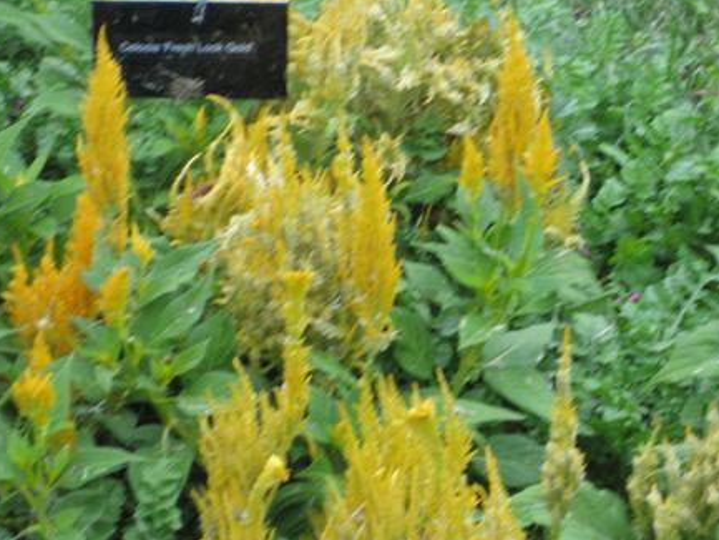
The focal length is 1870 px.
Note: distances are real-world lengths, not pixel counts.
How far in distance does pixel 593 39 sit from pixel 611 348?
42.3 inches

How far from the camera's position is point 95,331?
3.21 metres

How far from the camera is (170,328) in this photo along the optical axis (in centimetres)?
329

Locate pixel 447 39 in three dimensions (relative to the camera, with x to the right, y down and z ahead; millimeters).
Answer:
(191, -501, 4051)

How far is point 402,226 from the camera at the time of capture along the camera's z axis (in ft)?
13.0

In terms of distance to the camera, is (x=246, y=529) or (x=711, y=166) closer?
(x=246, y=529)

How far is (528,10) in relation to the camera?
4.46 metres

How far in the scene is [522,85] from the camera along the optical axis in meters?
3.56

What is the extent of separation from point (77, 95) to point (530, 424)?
3.95 ft

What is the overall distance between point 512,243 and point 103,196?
759 mm

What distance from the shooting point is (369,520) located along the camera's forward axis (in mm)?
2840

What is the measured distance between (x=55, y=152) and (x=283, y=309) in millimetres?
981

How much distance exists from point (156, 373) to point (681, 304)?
1.12 metres

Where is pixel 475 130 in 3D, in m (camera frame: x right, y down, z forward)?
(0.25, -0.30, 3.97)

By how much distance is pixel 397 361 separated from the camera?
140 inches

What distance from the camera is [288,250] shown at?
337 cm

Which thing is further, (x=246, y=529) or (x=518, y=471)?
(x=518, y=471)

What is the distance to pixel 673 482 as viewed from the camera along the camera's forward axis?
3109 mm

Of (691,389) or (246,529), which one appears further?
(691,389)

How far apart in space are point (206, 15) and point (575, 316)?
0.95 meters

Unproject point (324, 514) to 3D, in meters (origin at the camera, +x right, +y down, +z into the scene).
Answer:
(-0.06, 0.42, 3.20)
